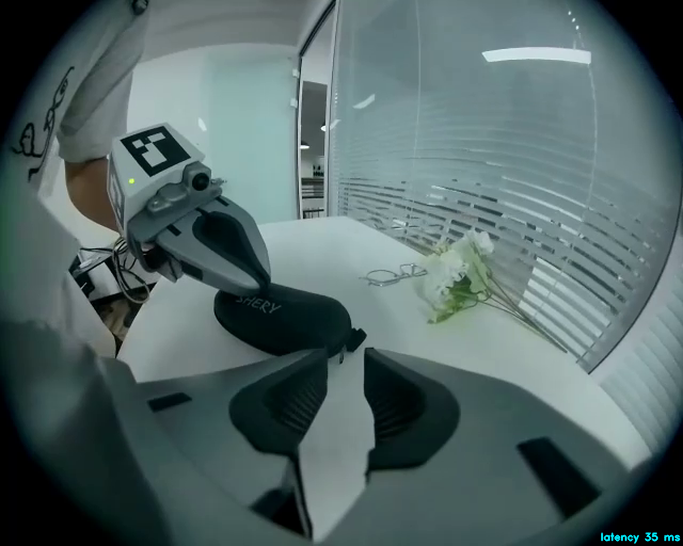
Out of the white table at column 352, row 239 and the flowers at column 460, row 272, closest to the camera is the flowers.
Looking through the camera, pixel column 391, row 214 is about 49.0 cm away.
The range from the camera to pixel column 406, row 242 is 45.4 cm.
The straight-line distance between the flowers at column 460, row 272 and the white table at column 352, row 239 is 30.9 cm.
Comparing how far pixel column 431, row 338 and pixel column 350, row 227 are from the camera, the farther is pixel column 350, row 227.
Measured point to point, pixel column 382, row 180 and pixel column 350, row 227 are 19.1 cm apart.
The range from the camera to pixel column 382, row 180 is 48.4 cm.
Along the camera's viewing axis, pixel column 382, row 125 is 40.5 cm out.
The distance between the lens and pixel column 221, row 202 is 14.7 cm.
